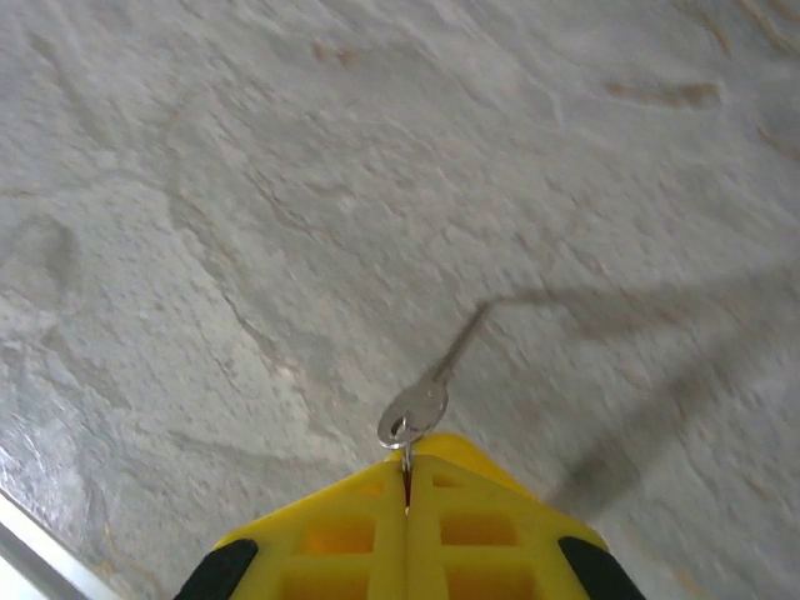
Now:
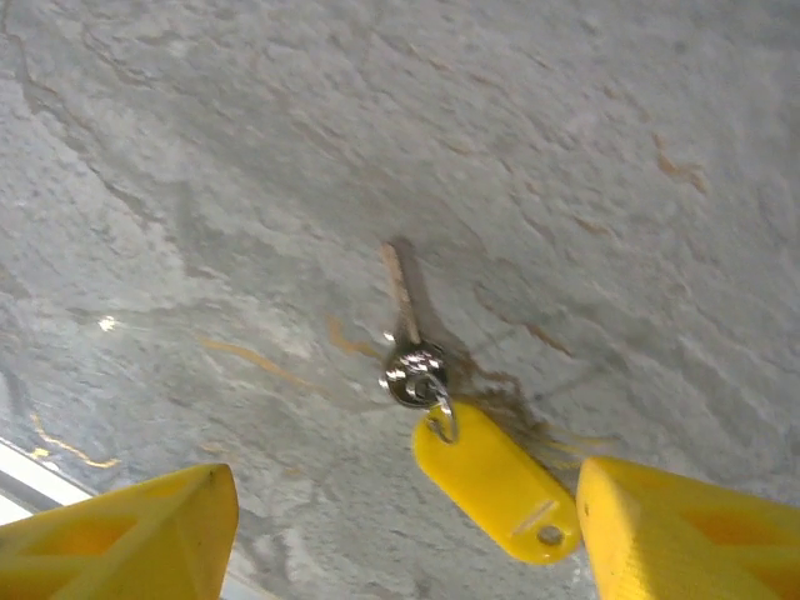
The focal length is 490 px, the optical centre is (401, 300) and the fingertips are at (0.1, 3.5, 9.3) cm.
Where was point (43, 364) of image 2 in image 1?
[128, 479]
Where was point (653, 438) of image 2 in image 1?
out of view
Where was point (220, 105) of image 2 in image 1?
[382, 271]
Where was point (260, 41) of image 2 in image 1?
[439, 220]
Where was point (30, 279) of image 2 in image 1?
[134, 390]
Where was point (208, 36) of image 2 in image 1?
[382, 201]
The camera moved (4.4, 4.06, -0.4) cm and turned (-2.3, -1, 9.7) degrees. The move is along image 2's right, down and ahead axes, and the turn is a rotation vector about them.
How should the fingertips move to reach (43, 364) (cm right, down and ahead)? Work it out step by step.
In image 1: (128, 479)
Lens distortion: small
Corrected for the turn = (128, 479) rotated by (2.3, 1, -9.7) degrees = (175, 497)
Disparity in y = 497 − 364 = 133 px
Pixels from centre = 497 − 300 = 197 px
Depth = (focal length × move down − pixels from centre × move ahead) ÷ disparity = (490 × 4.06 − 197 × (-0.4)) ÷ 133 = (1989.4 − (-78.8)) ÷ 133 = 2068.2 ÷ 133 = 15.6 cm
Right of the camera ≈ -11.6 cm
Down from the camera ≈ 2.1 cm
Offset = (right, down, depth) − fingertips = (-11.6, 2.1, 15.6) − (0.1, 3.5, 9.3) = (-11.7, -1.4, 6.3) cm
Between the fingers? no
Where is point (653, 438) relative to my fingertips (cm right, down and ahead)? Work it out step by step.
In image 1: out of view, so can't triangulate
Depth ≈ 11.3 cm
Right of the camera = (x − centre x) × depth ÷ focal length = (653 − 401) × 11.3 ÷ 490 = 5.8 cm
Down from the camera = (y − centre y) × depth ÷ focal length = (438 − 300) × 11.3 ÷ 490 = 3.2 cm
Offset = (right, down, depth) − fingertips = (5.8, 3.2, 11.3) − (0.1, 3.5, 9.3) = (5.7, -0.3, 2.0) cm
Between the fingers? no
